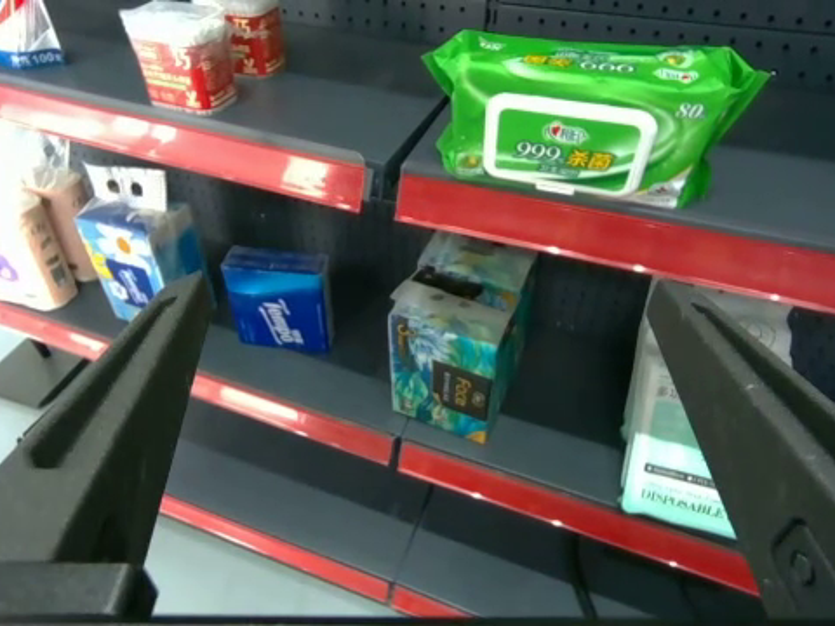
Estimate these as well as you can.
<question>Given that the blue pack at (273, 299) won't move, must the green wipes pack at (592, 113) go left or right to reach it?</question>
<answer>left</answer>
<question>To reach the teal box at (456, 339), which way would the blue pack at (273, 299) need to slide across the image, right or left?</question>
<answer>right</answer>
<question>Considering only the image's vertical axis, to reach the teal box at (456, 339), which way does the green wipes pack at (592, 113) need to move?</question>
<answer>down</answer>
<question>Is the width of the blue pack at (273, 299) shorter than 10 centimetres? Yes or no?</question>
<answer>no</answer>
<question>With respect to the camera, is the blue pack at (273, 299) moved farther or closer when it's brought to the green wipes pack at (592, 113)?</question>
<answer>closer</answer>
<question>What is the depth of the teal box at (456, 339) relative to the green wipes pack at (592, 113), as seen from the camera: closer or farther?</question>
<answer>farther</answer>
